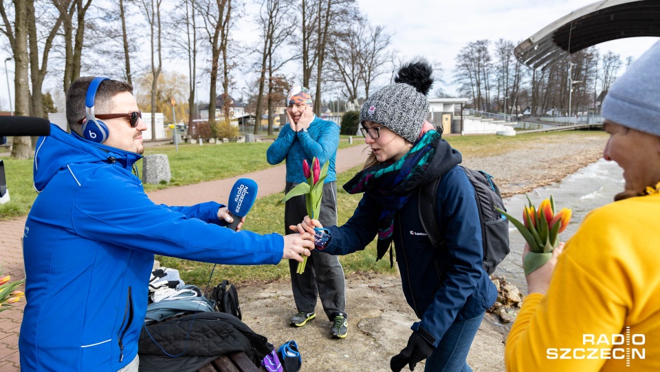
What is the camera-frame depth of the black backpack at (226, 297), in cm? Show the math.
Opposite edges: (226, 279), (233, 315)
Physical size across the view ≈ 27.6 cm
Size in pixels = √((233 − 226)² + (315 − 279)²) = 37 px
Focal length ≈ 430 px
Depth = focal length × physical size ÷ size in pixels = 430 × 27.6 ÷ 37 = 320.8 cm
